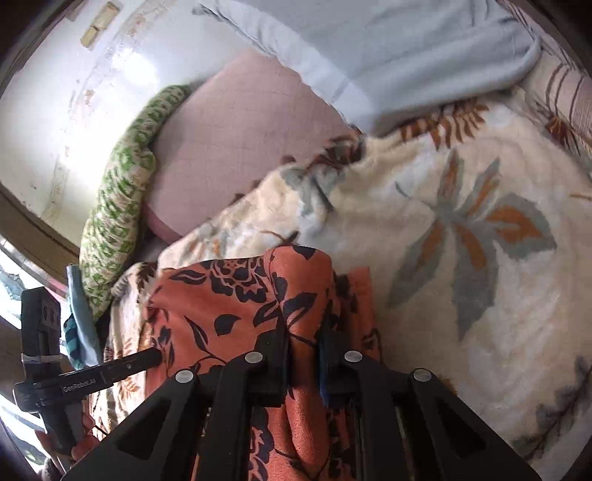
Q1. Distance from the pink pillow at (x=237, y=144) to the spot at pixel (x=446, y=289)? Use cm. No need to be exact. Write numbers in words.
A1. thirty-six centimetres

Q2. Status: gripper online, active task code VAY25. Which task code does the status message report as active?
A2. The active task code is VAY25.

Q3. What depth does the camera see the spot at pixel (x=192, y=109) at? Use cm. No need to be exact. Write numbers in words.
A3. thirty-three centimetres

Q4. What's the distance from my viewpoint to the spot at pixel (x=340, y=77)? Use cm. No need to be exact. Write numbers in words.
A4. sixteen centimetres

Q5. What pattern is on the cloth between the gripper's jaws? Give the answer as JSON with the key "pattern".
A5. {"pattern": "dark flowers and leaves"}

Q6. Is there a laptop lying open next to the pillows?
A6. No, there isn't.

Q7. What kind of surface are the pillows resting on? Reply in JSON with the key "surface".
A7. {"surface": "bed"}

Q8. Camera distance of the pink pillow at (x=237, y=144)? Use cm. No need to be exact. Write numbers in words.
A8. thirty-four centimetres

